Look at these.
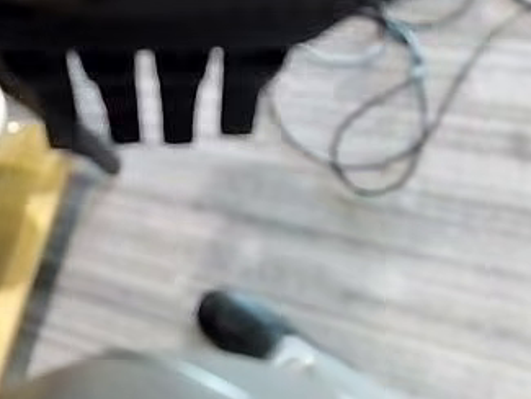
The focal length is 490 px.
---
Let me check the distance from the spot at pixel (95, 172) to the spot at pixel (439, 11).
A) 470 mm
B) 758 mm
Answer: A) 470 mm
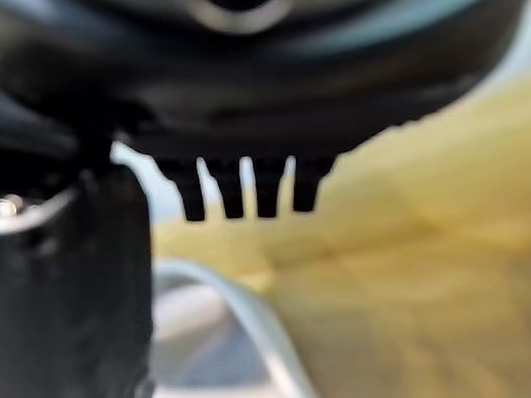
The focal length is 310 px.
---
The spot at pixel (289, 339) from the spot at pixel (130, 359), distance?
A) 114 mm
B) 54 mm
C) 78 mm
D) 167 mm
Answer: A) 114 mm
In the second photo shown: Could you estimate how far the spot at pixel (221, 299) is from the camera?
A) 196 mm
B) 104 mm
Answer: A) 196 mm
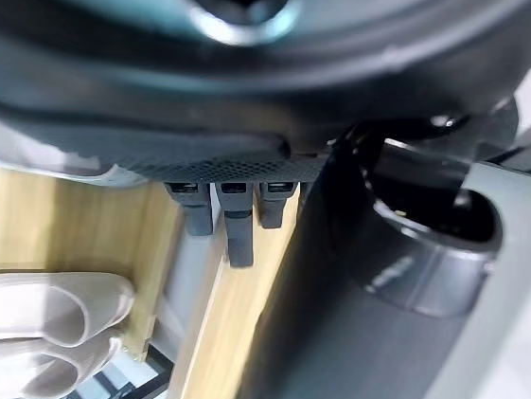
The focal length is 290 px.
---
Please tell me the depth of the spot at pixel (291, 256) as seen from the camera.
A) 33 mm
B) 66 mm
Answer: B) 66 mm
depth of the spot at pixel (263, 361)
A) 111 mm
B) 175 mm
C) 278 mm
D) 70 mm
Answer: D) 70 mm
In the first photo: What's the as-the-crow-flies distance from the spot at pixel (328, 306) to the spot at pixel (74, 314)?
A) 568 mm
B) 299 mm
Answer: B) 299 mm
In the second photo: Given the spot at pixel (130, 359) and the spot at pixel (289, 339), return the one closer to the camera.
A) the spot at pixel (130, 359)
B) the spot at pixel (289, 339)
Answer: A) the spot at pixel (130, 359)
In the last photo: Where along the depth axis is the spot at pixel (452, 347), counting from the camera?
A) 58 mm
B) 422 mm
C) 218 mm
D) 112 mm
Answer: A) 58 mm
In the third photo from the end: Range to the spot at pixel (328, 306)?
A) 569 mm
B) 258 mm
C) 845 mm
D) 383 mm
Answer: A) 569 mm
